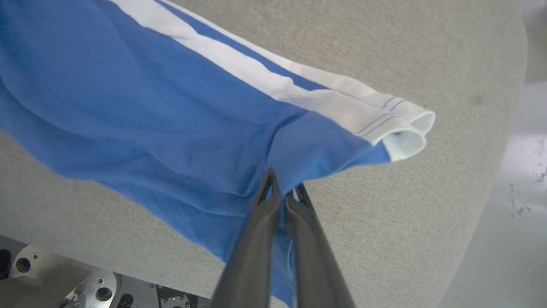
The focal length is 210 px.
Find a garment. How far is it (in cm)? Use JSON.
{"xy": [154, 107], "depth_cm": 14.4}
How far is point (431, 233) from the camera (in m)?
0.23
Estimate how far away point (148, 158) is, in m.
0.15
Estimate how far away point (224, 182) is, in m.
0.16
